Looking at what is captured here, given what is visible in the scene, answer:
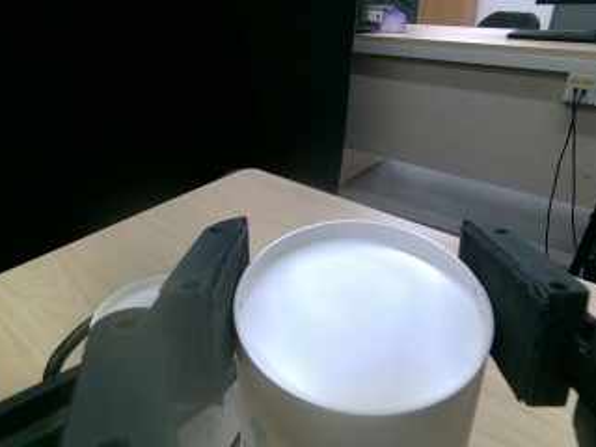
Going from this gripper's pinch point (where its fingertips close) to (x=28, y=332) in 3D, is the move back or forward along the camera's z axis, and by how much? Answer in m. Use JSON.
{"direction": "forward", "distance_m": 0.276}

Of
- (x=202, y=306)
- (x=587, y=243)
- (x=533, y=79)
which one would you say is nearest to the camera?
(x=202, y=306)

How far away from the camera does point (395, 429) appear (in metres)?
0.065

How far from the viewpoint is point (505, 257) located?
3.23 inches

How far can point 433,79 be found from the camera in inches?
58.82

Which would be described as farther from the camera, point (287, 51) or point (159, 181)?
point (287, 51)

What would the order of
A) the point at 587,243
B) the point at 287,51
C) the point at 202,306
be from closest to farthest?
1. the point at 202,306
2. the point at 587,243
3. the point at 287,51

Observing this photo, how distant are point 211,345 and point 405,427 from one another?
0.036 meters

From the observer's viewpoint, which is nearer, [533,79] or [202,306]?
[202,306]

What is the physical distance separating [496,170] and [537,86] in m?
0.322

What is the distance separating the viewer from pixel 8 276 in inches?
18.33

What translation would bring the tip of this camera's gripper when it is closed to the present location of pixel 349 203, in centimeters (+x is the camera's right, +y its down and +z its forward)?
(6.0, -3.6, 46.5)

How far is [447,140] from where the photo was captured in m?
1.555

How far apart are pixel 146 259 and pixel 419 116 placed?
138.1cm

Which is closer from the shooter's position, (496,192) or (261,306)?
(261,306)

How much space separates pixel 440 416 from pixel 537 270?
33 millimetres

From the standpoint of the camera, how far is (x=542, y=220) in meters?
1.450

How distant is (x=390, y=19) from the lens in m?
1.693

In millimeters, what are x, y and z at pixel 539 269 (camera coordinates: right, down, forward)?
(46, 9, 75)

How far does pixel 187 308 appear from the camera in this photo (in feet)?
0.228

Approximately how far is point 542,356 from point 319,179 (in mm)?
1408

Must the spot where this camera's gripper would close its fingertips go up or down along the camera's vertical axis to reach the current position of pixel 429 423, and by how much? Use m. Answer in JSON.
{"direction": "down", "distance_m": 0.025}

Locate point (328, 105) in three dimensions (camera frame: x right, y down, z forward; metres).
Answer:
(0.107, -0.407, 1.388)

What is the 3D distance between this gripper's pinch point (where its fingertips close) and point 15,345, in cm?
39.0

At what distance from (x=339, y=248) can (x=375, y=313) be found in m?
0.023

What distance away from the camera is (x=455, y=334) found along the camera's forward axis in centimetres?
7.9

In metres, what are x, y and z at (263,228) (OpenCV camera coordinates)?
(-0.044, 0.006, 0.530)
